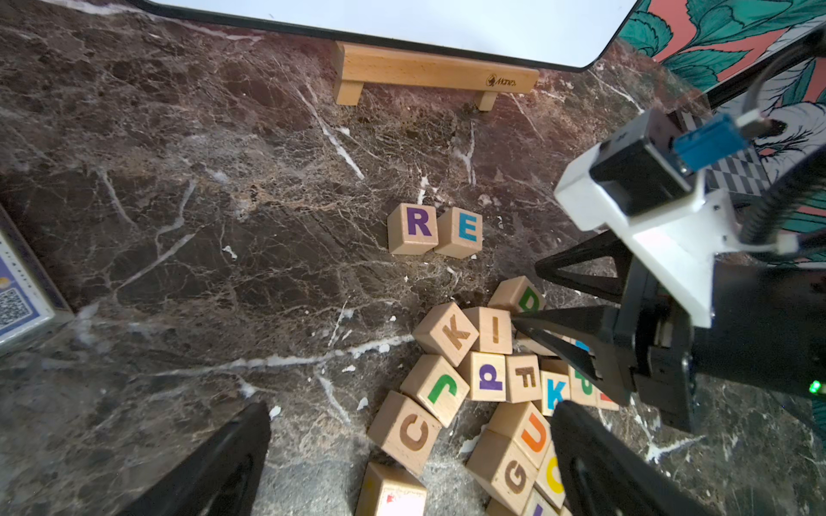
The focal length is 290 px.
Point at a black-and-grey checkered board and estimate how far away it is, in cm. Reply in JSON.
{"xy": [738, 174], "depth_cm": 49.8}
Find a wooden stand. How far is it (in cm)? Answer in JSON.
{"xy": [365, 63], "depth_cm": 19.8}
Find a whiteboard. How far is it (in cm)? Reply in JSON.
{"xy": [557, 35], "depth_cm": 27.3}
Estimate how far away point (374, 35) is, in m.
0.21
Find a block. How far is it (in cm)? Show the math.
Pixel: (434, 384)
Endpoints: (422, 406), (453, 368)
Apparent span = √((453 - 422)² + (406 - 368)²) = 49 px
Actual span ≈ 3.0 cm
Distance = focal length × actual span / apparent span = 290 × 3.0 / 49 = 17.8 cm
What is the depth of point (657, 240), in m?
0.14
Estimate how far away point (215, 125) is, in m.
0.20
